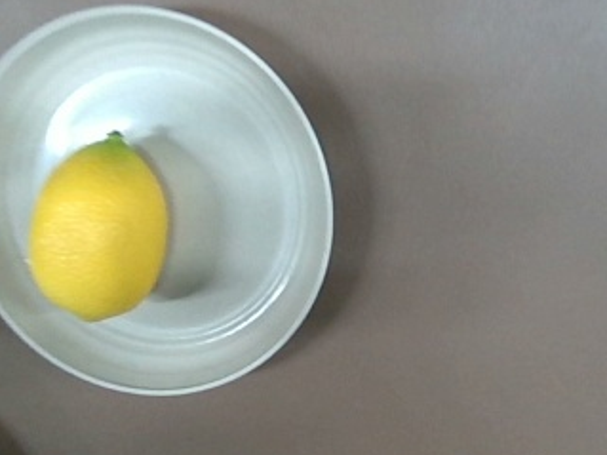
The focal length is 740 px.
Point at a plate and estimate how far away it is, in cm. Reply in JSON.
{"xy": [145, 73], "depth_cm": 37.3}
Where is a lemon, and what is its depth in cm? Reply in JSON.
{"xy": [97, 233], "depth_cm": 33.1}
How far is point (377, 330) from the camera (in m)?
0.39
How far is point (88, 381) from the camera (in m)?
0.42
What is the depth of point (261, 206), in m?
0.38
